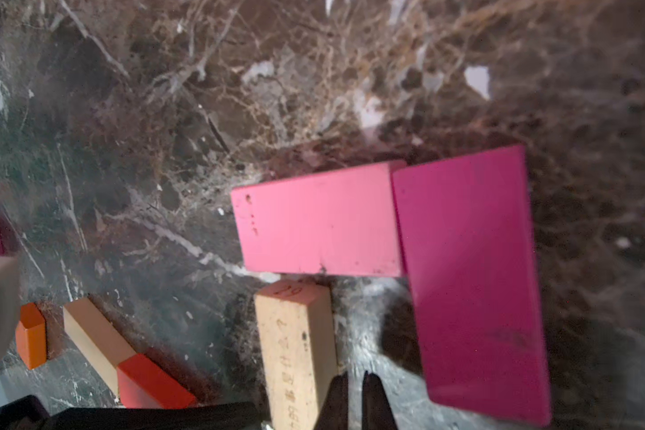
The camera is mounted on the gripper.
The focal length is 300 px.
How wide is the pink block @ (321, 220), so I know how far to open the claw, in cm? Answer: 2.8 centimetres
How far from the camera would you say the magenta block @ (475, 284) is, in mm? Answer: 70 millimetres
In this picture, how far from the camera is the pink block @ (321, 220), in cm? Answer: 8.7 centimetres
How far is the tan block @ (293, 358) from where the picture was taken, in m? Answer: 0.107 metres
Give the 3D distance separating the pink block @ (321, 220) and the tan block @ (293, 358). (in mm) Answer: 51 millimetres
